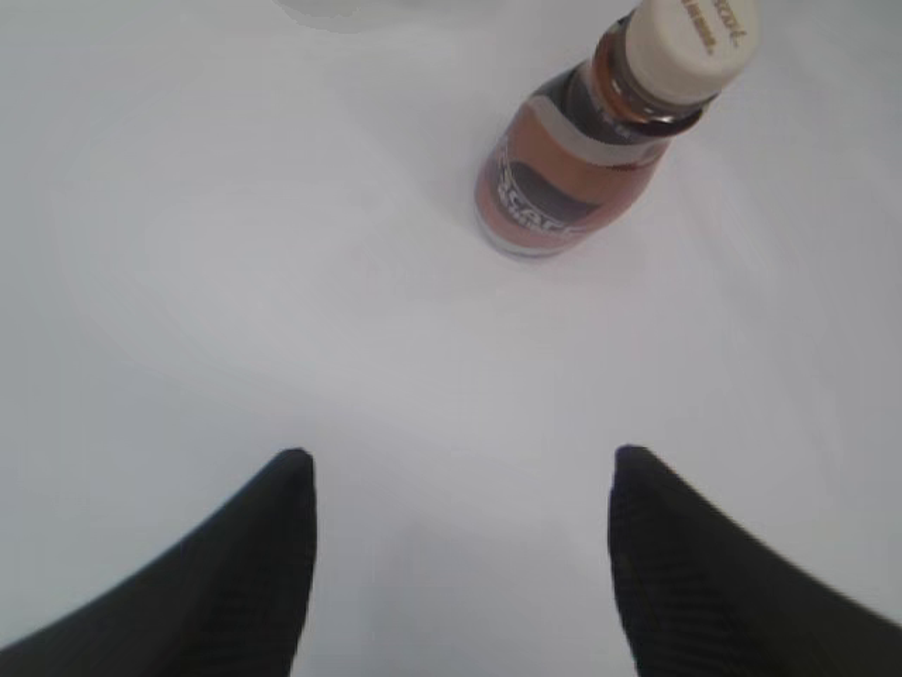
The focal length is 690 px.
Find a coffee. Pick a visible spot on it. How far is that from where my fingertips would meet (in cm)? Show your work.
Where the fingertips would meet: pixel (464, 498), depth: about 12.0 cm
Coffee: pixel (594, 157), depth: about 22.3 cm
Ahead = object depth - fingertip depth = 22.3 - 12.0 = 10.3 cm
Right of the fingertips: about 4.3 cm
Down from the fingertips: about -8.3 cm
Distance = sqrt(ahead^2 + right^2 + down^2) = sqrt(10.3^2 + 4.3^2 + (-8.3)^2) = 13.9 cm
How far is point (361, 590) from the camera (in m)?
0.293
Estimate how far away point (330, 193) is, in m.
0.313
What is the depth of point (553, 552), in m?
0.310
